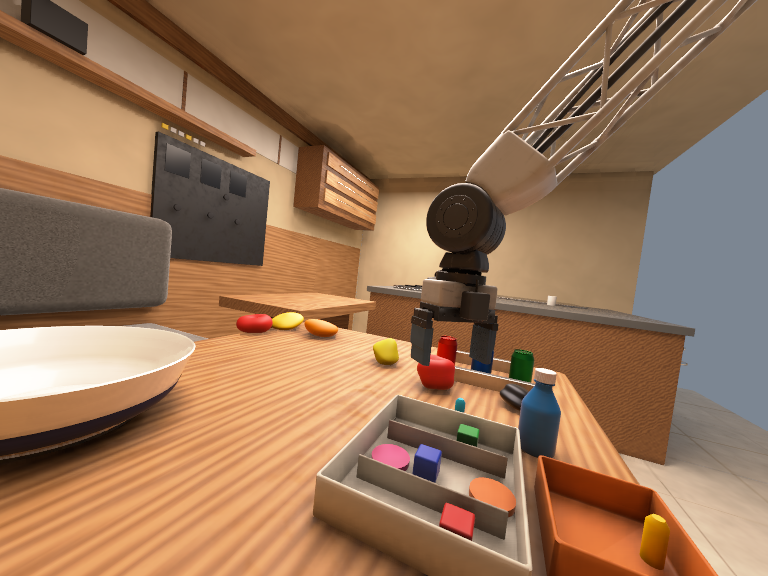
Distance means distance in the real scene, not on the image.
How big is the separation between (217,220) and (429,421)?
2.393m

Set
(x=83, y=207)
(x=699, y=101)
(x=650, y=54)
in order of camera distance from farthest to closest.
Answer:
1. (x=699, y=101)
2. (x=650, y=54)
3. (x=83, y=207)

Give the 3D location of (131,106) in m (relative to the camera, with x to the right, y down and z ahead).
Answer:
(-1.509, -1.085, 1.726)

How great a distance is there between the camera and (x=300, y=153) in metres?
3.011

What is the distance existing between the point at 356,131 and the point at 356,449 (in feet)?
10.639

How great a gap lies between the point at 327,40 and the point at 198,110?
104.0cm

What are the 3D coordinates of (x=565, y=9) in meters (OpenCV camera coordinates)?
(0.930, -1.428, 1.481)

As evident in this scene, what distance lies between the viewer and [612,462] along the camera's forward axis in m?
0.454

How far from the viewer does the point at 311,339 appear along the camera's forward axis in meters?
1.007

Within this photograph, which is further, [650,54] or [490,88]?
[490,88]

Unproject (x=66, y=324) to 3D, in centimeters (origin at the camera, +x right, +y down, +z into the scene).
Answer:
(-173.4, 19.9, 157.8)

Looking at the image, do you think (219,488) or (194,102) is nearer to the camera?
(219,488)

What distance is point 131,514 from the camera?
27.8 cm

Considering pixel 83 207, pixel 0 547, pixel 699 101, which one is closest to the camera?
pixel 0 547

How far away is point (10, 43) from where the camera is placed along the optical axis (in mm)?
1303

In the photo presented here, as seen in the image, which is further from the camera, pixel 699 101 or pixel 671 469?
pixel 699 101

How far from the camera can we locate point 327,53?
196.6 cm

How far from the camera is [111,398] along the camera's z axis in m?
0.344

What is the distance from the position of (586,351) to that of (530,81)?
75.21 inches

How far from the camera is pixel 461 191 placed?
0.372 metres

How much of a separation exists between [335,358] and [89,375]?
19.59 inches

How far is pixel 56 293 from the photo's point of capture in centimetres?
144.7

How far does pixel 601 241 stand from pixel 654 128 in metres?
1.275
